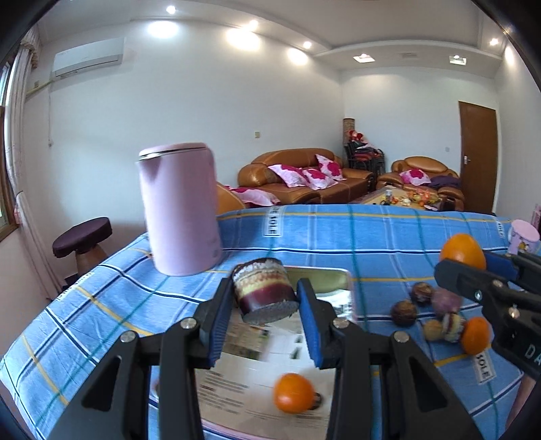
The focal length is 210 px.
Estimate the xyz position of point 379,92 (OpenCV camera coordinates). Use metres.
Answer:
(2.330, -2.834, 3.013)

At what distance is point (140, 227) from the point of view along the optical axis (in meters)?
1.85

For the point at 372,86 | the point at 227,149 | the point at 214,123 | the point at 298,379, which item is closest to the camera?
the point at 298,379

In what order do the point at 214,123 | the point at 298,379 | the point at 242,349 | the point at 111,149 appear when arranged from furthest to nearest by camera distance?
the point at 214,123, the point at 111,149, the point at 242,349, the point at 298,379

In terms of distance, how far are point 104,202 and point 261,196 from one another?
4.958 feet

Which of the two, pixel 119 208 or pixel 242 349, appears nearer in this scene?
pixel 242 349

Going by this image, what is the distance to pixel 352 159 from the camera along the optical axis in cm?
351.6

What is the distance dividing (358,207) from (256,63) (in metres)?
2.94

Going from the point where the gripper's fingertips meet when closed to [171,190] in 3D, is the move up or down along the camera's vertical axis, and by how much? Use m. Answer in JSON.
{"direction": "up", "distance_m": 0.096}

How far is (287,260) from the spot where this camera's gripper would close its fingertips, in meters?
0.22

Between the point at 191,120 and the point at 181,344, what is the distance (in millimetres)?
2371

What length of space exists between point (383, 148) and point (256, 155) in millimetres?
2684

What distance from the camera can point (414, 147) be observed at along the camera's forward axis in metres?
2.92

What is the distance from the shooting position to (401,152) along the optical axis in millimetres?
3152

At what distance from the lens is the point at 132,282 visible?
0.950 feet

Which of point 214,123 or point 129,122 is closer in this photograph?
point 129,122

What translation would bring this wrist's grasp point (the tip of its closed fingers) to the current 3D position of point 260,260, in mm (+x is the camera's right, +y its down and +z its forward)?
(-2, -19, -15)

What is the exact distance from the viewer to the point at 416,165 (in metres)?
2.73

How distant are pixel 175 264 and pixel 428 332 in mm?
375

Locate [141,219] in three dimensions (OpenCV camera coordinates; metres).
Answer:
(-1.249, -0.121, 1.841)

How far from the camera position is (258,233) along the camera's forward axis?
41.3 centimetres

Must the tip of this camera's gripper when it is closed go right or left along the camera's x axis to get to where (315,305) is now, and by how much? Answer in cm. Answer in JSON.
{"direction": "right", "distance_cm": 2.4}

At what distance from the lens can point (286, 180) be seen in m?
2.21

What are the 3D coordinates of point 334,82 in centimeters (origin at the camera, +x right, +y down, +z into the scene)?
(147.4, -314.3, 334.3)

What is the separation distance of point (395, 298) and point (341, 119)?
4.50 m

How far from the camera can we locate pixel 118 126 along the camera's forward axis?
142.9 cm

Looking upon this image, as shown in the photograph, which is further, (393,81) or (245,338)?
(393,81)
